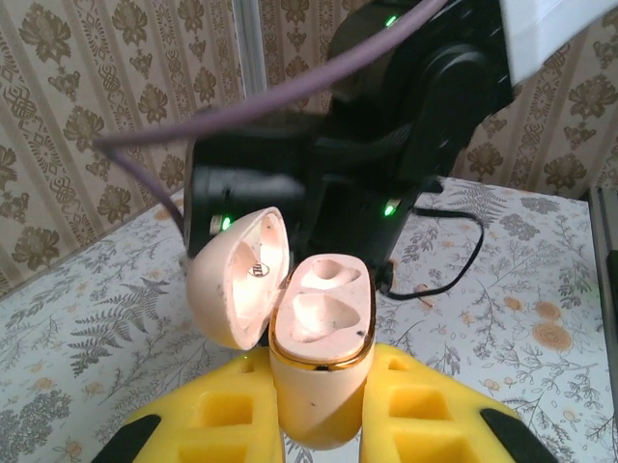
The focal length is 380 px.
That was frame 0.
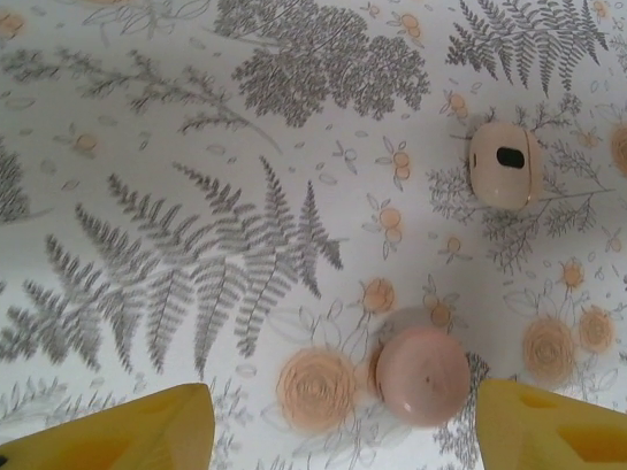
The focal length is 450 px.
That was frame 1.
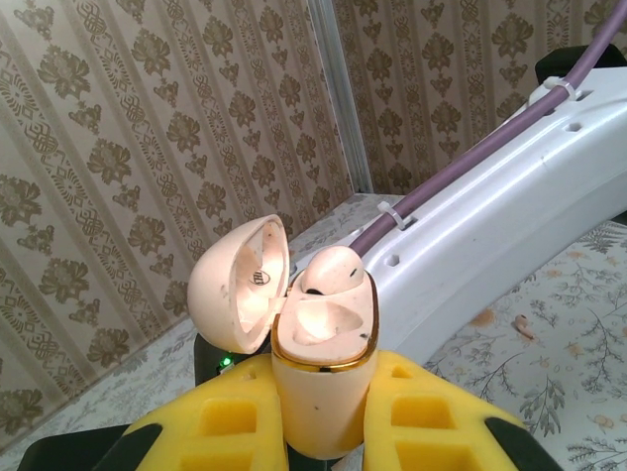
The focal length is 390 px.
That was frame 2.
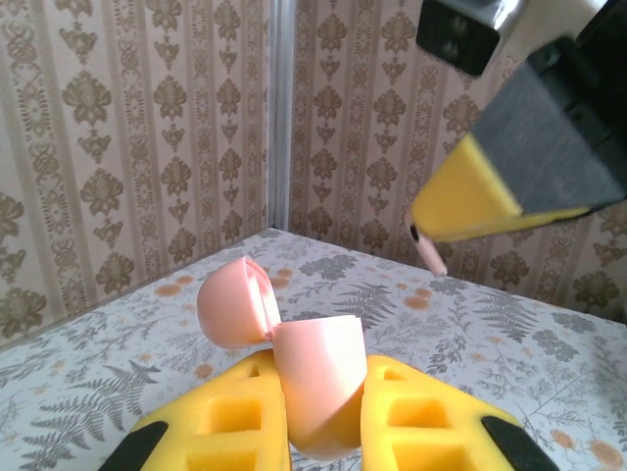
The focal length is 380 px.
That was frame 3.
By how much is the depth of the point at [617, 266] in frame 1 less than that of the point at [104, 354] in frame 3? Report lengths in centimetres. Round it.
18cm
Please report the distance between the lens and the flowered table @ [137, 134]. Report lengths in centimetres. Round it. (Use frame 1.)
22cm
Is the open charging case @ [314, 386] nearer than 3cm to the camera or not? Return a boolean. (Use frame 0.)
false
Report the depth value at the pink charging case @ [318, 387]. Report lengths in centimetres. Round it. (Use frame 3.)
7cm
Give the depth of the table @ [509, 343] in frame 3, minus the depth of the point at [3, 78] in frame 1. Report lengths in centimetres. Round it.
33cm
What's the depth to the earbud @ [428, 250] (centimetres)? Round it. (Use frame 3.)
16cm
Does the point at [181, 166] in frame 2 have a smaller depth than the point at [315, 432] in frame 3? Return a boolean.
false
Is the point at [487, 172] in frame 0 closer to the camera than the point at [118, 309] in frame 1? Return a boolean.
false
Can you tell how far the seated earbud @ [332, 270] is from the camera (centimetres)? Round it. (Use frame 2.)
10cm
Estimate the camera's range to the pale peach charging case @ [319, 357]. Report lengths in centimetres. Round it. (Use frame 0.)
7cm
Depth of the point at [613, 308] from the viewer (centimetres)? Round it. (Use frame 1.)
29cm
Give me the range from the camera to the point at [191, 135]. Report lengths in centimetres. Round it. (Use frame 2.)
71cm
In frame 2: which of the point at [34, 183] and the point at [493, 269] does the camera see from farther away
the point at [34, 183]
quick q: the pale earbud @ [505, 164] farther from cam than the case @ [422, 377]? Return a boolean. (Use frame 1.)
true
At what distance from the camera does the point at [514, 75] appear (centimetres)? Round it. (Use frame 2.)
70cm
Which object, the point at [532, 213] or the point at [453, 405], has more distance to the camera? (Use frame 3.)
the point at [532, 213]
